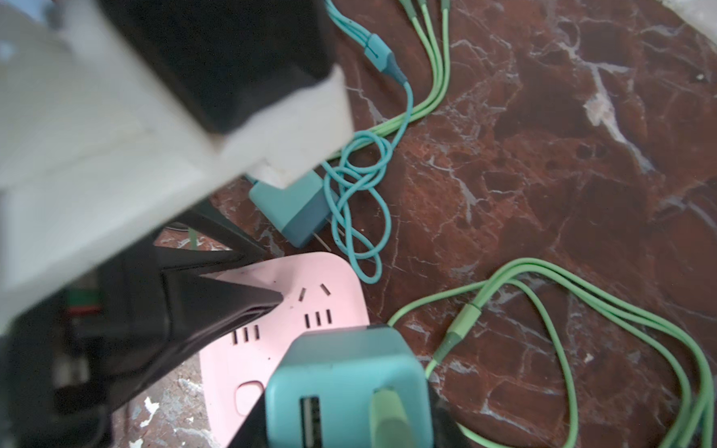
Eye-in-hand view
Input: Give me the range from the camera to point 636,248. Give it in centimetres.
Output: 19.7 centimetres
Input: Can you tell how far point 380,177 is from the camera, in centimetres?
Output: 18.8 centimetres
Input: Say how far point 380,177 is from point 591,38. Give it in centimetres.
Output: 19.9 centimetres
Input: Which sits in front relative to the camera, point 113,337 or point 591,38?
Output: point 113,337
